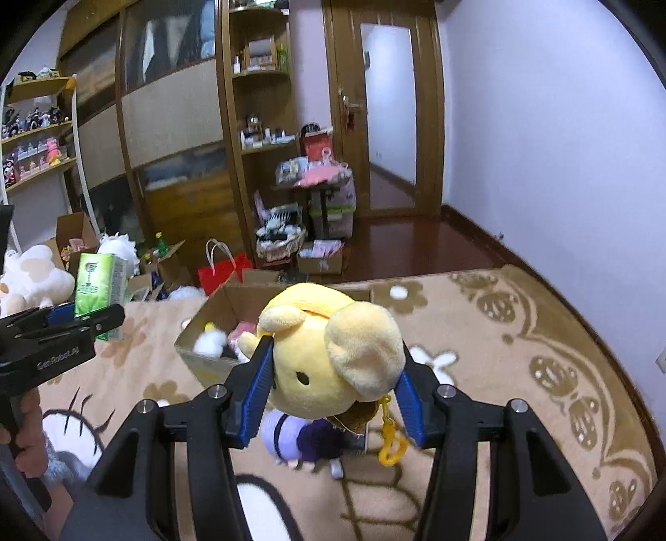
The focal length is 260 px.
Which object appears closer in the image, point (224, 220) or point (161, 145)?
point (161, 145)

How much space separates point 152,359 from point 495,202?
1871mm

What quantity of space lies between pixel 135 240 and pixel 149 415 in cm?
192.1

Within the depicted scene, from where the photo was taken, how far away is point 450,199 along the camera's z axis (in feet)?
6.498

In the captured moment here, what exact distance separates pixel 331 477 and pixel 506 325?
377mm

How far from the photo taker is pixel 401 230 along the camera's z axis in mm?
1893

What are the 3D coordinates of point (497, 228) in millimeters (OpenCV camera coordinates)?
(1102, -319, 1436)

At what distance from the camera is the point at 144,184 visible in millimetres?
1206

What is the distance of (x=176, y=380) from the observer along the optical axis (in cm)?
35.3

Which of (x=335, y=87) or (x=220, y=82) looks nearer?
(x=220, y=82)

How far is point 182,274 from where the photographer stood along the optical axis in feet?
4.013

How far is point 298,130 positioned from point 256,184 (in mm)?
423

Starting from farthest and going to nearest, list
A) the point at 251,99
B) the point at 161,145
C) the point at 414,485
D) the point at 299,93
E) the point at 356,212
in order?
the point at 356,212, the point at 299,93, the point at 251,99, the point at 161,145, the point at 414,485

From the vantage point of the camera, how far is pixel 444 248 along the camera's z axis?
5.362 ft

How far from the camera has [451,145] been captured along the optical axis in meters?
1.767

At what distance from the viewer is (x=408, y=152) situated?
1850 mm

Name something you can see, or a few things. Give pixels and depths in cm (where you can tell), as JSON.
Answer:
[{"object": "red paper bag", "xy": [220, 270], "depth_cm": 95.8}, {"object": "yellow plastic clip", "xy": [391, 445]}, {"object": "yellow plush bear keychain", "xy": [333, 357], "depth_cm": 8.8}]

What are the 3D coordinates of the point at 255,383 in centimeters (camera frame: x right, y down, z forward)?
(-2.6, 3.7, 8.0)
